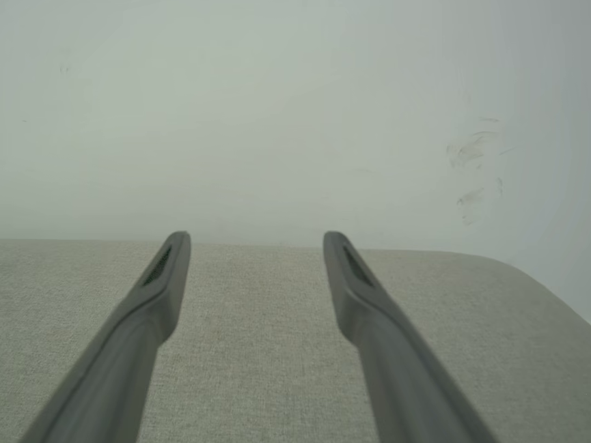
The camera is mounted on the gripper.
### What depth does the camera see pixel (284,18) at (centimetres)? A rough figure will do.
54 cm

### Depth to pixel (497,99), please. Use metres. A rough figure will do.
0.61 m

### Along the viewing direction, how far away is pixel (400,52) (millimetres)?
576 mm

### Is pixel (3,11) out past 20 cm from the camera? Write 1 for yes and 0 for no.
1

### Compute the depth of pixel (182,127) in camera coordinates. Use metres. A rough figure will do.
0.60 m

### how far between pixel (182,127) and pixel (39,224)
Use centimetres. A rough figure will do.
40 cm

